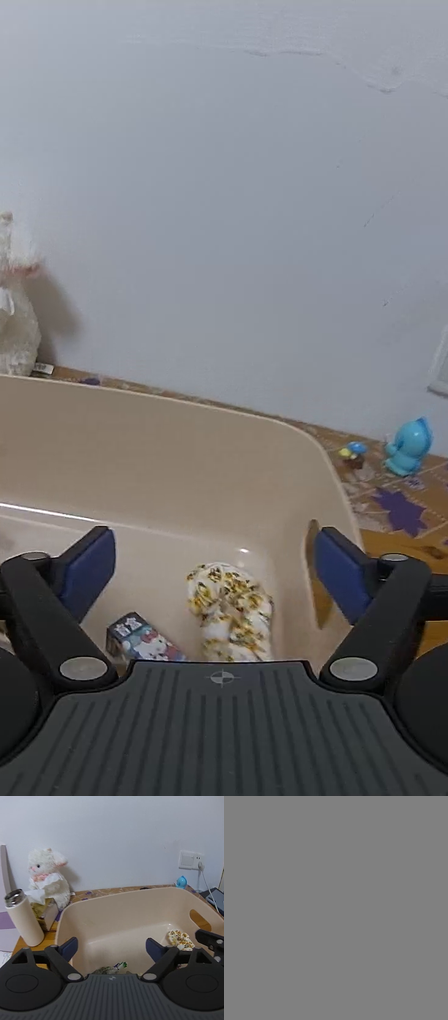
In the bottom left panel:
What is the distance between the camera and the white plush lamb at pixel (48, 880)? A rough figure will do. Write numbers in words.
Thirty-eight centimetres.
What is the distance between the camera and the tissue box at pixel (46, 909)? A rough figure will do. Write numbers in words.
Thirty-five centimetres.
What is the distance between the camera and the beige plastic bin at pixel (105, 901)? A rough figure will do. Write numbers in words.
Twenty-eight centimetres.
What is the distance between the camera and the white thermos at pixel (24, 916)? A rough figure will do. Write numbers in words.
Twenty-six centimetres.
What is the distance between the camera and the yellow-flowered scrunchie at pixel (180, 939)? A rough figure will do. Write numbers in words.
Twenty-eight centimetres.
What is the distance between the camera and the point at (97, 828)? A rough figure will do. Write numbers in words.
Forty-two centimetres.
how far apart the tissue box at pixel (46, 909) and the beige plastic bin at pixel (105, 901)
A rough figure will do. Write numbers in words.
Twenty centimetres.
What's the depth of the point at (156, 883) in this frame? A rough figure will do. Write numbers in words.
Fifty-eight centimetres.
